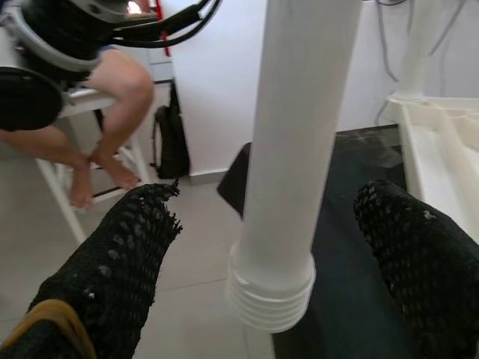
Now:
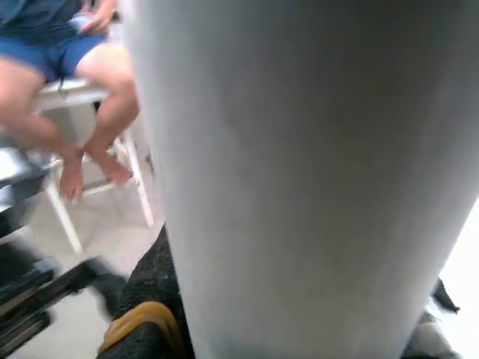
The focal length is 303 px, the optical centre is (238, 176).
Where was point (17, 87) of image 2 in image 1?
hidden
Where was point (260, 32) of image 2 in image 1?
out of view
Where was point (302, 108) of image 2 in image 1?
out of view
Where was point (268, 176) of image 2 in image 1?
out of view
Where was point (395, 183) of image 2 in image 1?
out of view
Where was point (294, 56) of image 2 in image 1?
out of view
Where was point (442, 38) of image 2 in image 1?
out of view
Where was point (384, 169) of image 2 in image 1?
out of view
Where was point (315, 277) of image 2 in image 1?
out of view
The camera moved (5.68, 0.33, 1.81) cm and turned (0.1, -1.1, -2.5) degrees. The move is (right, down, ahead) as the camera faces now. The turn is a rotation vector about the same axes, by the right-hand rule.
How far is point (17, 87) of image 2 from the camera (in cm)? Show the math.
Match in image 1: hidden, so can't triangulate
Depth ≈ 92.1 cm
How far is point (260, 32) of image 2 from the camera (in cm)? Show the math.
Match in image 1: out of view, so can't triangulate
Depth ≈ 4.0 cm
